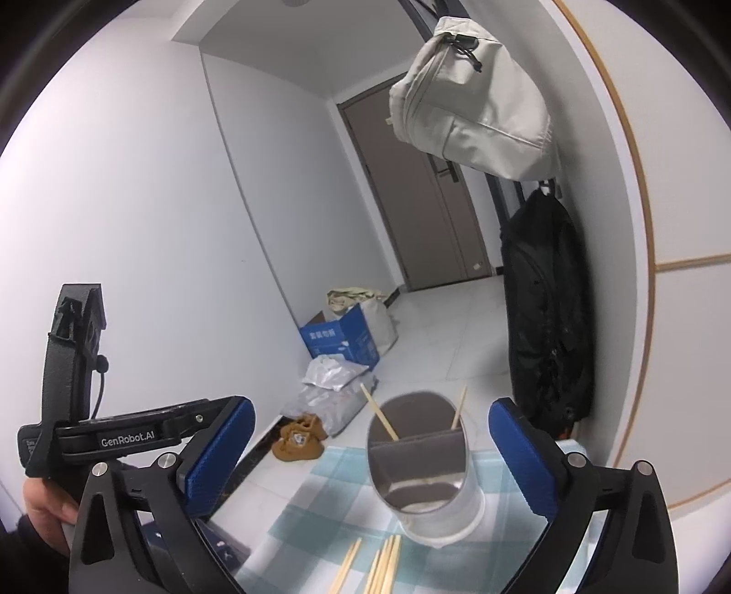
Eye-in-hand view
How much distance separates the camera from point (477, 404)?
Roughly 102.6 centimeters.
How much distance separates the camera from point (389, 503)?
Roughly 24.1 centimeters.
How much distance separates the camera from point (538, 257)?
Roughly 34.2 centimeters.
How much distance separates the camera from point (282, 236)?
Roughly 149.4 centimeters.
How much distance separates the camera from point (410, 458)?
Roughly 27.8 centimeters.
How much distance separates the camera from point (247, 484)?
Roughly 97.4 centimeters.
